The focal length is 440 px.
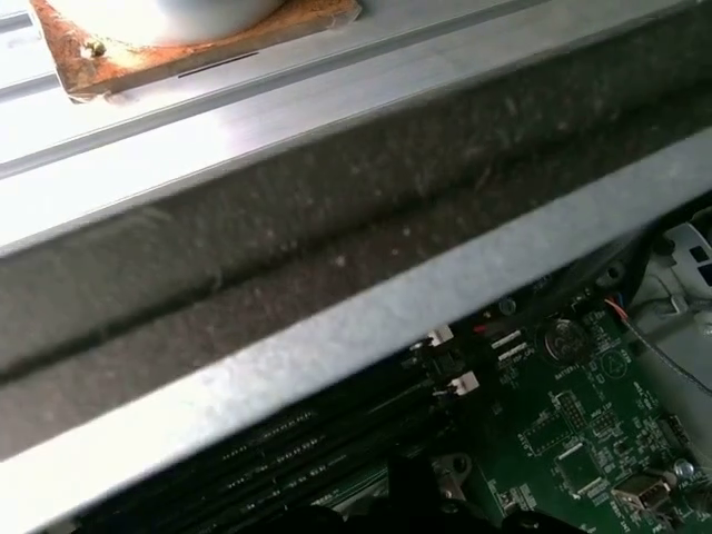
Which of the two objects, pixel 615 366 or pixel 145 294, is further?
pixel 615 366

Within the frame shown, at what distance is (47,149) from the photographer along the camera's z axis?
0.207 m

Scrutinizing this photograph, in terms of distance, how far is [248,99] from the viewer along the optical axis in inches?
8.97

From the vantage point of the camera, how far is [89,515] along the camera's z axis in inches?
5.88

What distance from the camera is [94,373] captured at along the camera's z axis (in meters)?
0.031

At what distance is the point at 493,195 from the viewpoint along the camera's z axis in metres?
0.039

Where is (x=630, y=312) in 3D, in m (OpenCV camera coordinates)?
(0.141, 0.020, 0.225)

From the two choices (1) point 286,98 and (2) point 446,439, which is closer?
(2) point 446,439

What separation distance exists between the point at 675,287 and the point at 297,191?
260 millimetres

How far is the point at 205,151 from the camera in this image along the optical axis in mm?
217

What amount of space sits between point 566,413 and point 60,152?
26.1cm

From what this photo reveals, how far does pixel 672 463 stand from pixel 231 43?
0.944ft

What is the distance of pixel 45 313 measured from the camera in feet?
0.100

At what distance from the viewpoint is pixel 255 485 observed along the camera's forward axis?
163 mm

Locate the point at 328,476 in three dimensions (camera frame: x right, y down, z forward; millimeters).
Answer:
(-11, 78, 167)

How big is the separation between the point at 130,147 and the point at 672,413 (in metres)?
0.279

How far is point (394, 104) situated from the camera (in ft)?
0.779

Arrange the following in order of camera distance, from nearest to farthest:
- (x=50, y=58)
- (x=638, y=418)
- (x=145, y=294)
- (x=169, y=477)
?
(x=145, y=294) < (x=169, y=477) < (x=638, y=418) < (x=50, y=58)

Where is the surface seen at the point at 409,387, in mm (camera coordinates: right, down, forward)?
(22, 47, 179)

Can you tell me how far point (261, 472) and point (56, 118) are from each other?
0.193m

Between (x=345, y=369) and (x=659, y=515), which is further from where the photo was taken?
(x=659, y=515)

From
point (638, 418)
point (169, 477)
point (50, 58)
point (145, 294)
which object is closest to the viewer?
point (145, 294)
